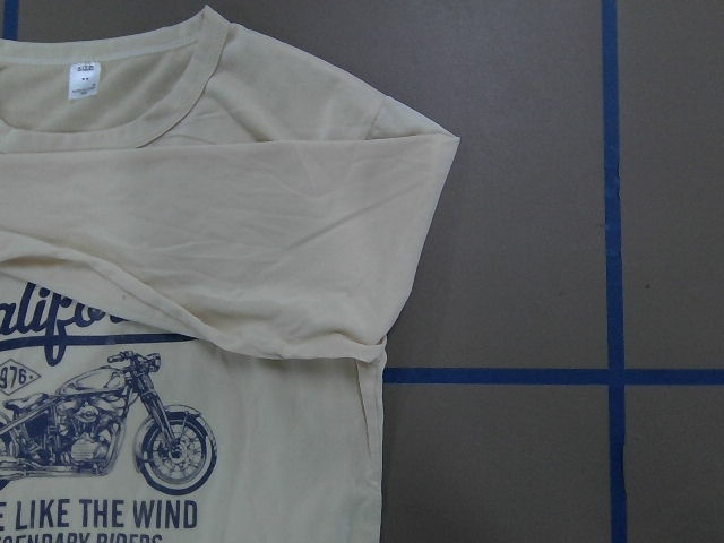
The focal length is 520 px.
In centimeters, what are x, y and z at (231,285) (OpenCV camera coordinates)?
(-8.3, 1.0, 33.0)

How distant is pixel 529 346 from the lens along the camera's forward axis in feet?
1.082

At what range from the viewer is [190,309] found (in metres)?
0.327

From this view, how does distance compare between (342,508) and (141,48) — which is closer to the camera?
(342,508)

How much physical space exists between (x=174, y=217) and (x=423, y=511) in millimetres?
243

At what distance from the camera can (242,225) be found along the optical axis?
0.333 metres

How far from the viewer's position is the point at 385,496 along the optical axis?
32.5cm

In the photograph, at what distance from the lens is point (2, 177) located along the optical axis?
1.117 ft

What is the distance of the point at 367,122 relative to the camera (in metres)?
0.337

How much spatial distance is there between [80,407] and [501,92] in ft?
1.104

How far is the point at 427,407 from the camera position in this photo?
1.076ft

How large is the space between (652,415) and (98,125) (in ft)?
1.315

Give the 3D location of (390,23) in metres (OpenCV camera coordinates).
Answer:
(0.018, -0.163, 0.346)

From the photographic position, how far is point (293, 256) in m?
0.329

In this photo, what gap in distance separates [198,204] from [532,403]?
24.6 cm

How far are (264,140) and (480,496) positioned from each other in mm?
264

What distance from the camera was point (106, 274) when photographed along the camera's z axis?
0.330 metres

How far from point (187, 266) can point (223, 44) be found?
148 mm

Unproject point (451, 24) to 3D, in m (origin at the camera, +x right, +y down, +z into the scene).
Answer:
(0.058, -0.162, 0.345)
